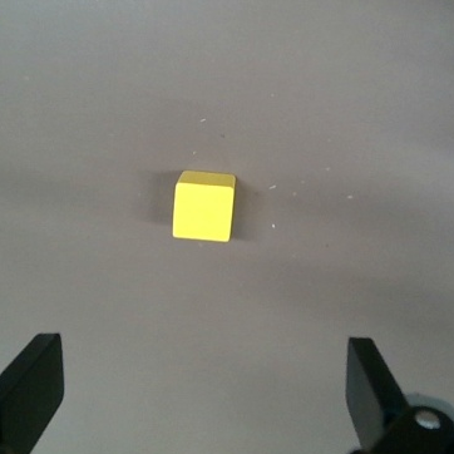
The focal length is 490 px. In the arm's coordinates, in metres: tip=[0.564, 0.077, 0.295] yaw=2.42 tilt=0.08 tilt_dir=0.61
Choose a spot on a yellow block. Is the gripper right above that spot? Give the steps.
Yellow block: at (203, 195)
Where the gripper would land: (231, 182)
Gap right in the image ≈ -0.023 m
Gap up in the image ≈ -0.008 m
Image right, in the arm's axes = (cos(yaw), sin(yaw)) = (cos(2.42), sin(2.42)) = (-0.751, 0.661)
Image up, in the arm's axes = (-sin(yaw), cos(yaw)) = (-0.661, -0.751)
Move = gap right × image right + gap up × image up = -0.023 × (-0.751, 0.661) + (-0.008) × (-0.661, -0.751) = (0.023, -0.009) m
Goal = tip + move = (0.564, 0.077) + (0.023, -0.009) = (0.587, 0.068) m
Distance to move = √(0.023² + (-0.009)²) = 0.025 m
Lined up (within 0.02 m)? 0.025 ≥ 0.02, so no
